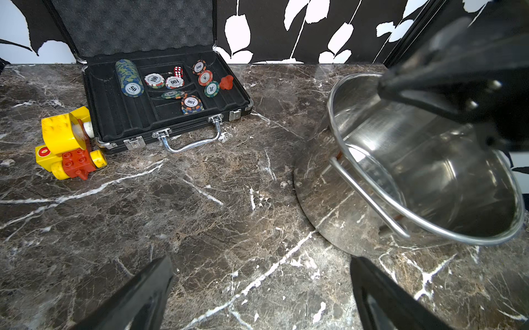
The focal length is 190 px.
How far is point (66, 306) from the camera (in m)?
0.220
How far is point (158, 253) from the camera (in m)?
0.266
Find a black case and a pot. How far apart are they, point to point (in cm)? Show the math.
Black case: pixel (131, 121), depth ≈ 34.6 cm
Pot: pixel (397, 176), depth ≈ 40.1 cm
Difference across the image ≈ 54.7 cm
Depth difference = 40.1 - 34.6 = 5.5 cm
Distance = sqrt(difference across the image^2 + depth difference^2) = sqrt(54.7^2 + 5.5^2) = 55.0 cm
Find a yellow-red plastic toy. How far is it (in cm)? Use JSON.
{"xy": [67, 157], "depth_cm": 27.7}
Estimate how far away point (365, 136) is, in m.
0.414
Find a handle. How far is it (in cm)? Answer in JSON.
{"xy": [399, 230], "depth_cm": 16.7}
